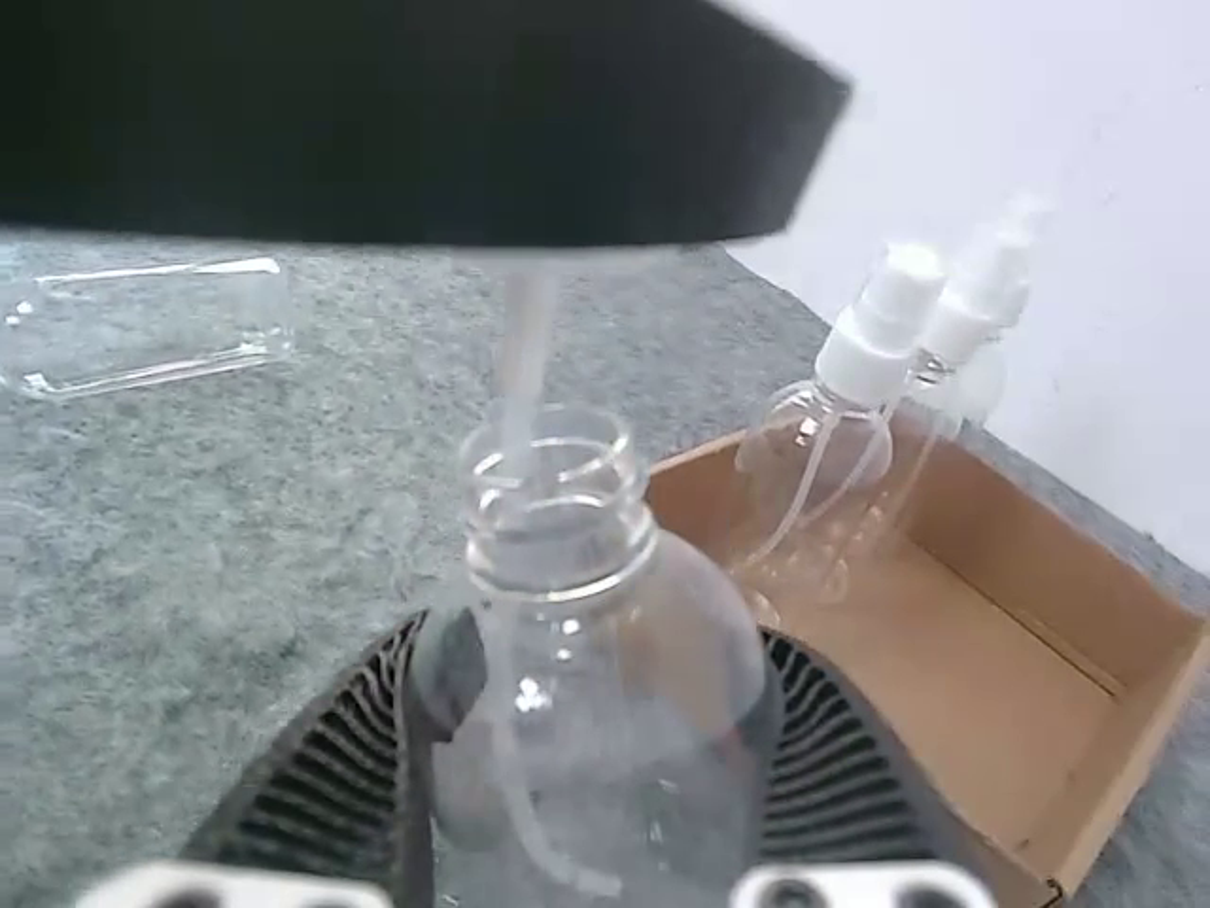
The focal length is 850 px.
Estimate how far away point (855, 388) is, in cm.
24.1
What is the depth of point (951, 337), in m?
0.297
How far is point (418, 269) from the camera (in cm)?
47.2
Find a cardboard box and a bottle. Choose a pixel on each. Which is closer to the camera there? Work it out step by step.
Cardboard box: pixel (1027, 663), depth ≈ 35.7 cm
Bottle: pixel (813, 454), depth ≈ 25.8 cm
Comparison: 25.8 < 35.7
Closer to the camera: bottle
